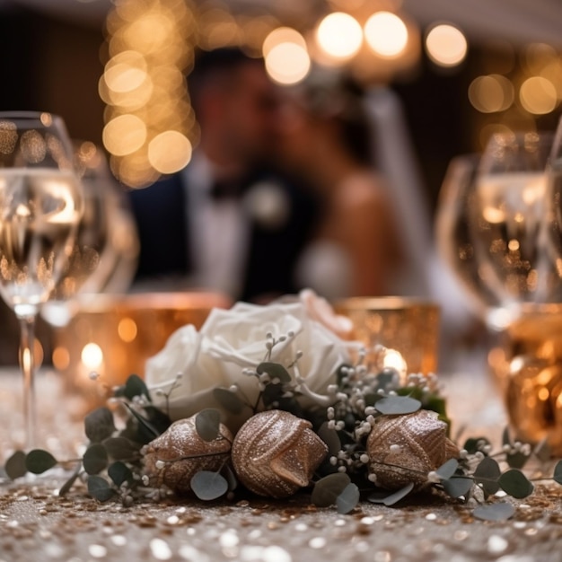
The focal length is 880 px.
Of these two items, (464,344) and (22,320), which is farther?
(464,344)

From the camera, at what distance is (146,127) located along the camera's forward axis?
17.3 feet

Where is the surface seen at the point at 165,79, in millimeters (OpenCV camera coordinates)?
(-692, -1208, 5293)

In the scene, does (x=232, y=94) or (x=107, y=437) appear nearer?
(x=107, y=437)

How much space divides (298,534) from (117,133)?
5.19 meters

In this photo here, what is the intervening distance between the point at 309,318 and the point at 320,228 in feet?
7.99

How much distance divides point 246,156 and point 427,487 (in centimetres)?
243

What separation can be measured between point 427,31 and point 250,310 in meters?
4.02

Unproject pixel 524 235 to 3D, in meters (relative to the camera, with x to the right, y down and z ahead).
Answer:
(0.22, -0.04, 0.80)

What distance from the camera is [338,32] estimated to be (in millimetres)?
2939

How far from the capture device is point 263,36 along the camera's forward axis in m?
5.15

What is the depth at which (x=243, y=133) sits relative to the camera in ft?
9.61

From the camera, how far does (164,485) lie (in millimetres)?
573

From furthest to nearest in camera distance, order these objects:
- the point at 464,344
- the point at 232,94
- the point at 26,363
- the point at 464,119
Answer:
the point at 464,119
the point at 232,94
the point at 464,344
the point at 26,363

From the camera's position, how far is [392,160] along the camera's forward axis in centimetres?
356

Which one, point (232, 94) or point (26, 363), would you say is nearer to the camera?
point (26, 363)

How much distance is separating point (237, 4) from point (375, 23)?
163 cm

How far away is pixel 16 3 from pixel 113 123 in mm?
897

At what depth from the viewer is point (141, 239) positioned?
3338 mm

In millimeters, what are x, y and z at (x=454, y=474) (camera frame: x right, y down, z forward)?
(106, 118, 540)

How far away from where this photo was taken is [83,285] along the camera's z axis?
3.30 ft

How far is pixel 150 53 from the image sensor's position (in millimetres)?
5281

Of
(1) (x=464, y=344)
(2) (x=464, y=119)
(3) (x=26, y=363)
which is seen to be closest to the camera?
(3) (x=26, y=363)
